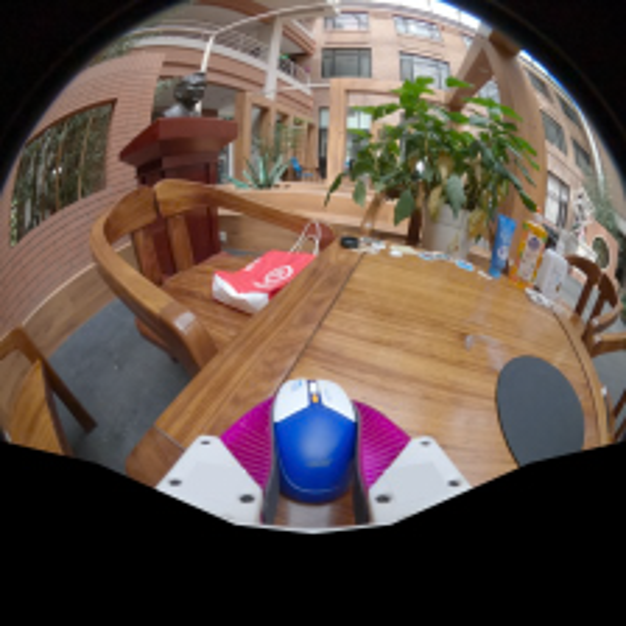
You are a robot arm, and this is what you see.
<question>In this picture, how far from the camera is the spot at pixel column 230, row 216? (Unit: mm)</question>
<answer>~1818 mm</answer>
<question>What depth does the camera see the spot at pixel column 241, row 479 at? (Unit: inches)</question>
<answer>~2.7 in</answer>
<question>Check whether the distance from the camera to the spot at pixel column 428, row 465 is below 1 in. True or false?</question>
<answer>false</answer>
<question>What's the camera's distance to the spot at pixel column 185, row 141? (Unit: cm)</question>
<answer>~92.6 cm</answer>
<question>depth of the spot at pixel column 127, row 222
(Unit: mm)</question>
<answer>~553 mm</answer>
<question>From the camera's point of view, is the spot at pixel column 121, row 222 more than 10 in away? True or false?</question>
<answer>true</answer>
